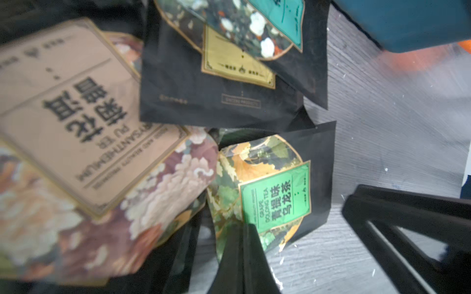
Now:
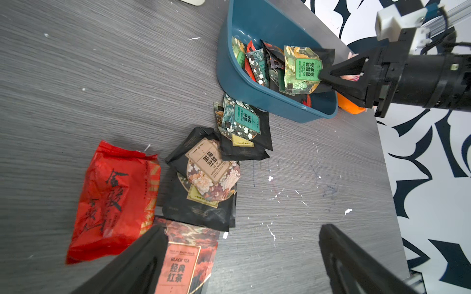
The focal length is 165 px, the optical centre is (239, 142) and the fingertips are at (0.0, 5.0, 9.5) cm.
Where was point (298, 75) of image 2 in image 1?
out of view
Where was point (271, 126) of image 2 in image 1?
[329, 44]
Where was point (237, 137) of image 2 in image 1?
[222, 45]
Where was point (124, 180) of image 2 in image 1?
out of view
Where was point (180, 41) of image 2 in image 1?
out of view
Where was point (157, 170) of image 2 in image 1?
out of view
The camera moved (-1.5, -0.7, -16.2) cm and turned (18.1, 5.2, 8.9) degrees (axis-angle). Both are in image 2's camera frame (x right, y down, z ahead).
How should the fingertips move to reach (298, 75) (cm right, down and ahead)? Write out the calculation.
Match in image 1: out of view, so can't triangulate
Depth ≈ 26.7 cm
Right of the camera ≈ 9.6 cm
Down from the camera ≈ -10.1 cm
From the fingertips = (right, down, depth) - fingertips = (9.6, -10.1, 26.7) - (0.0, 5.0, 9.5) = (9.6, -15.1, 17.2) cm
Between the fingers? no
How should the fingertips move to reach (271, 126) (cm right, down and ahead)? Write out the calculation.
Match in image 1: (329, 44)
Lens distortion: small
With the camera's turn undone = (329, 44) rotated by (-18.1, -5.2, -8.9) degrees = (291, 98)
Parallax in y = 98 - 126 = -28 px
Pixels from centre = 98 - 142 = -44 px
Depth = (focal length · move down - pixels from centre · move ahead) / parallax = (165 · (-0.7) - (-44) · (-16.2)) / (-28) = (-115.5 - 712.8) / (-28) = -828.3 / (-28) = 29.6 cm
Right of the camera ≈ 5.8 cm
Down from the camera ≈ -2.7 cm
From the fingertips = (right, down, depth) - fingertips = (5.8, -2.7, 29.6) - (0.0, 5.0, 9.5) = (5.8, -7.7, 20.1) cm
Between the fingers? no
